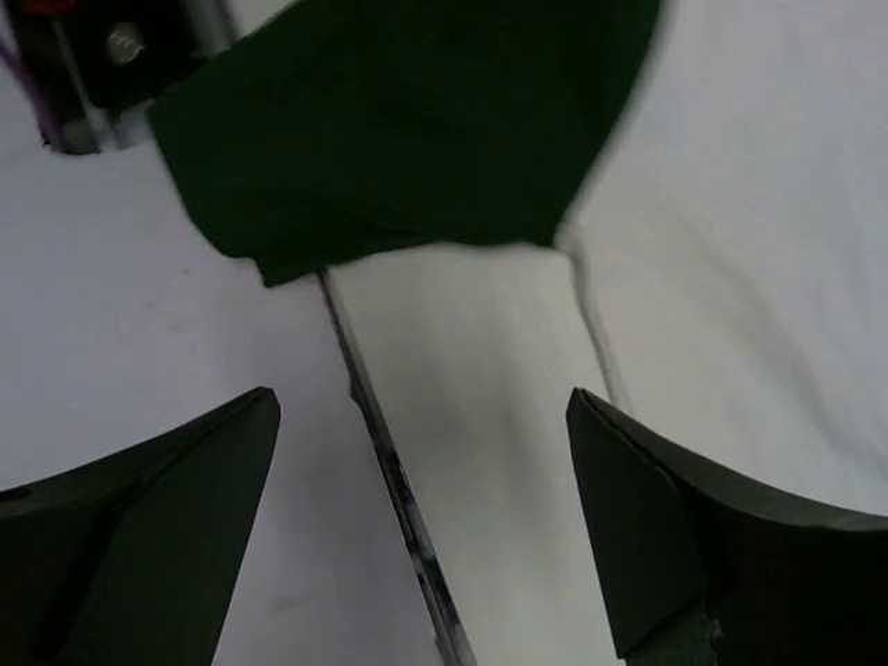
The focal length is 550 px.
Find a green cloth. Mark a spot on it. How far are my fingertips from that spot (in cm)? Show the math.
Where the fingertips would meet: at (421, 402), depth ~ 14.9 cm
Green cloth: at (362, 128), depth ~ 24.3 cm
Forward = object depth - fingertip depth = 24.3 - 14.9 = 9.4 cm
Right of the fingertips ~ -3.0 cm
Down from the fingertips ~ -11.2 cm
Straight-line distance = sqrt(forward**2 + right**2 + down**2) = sqrt(9.4**2 + (-3.0)**2 + (-11.2)**2) = 14.9 cm
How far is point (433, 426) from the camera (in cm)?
27.0
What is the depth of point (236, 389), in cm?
28.6
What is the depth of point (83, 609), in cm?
7.0
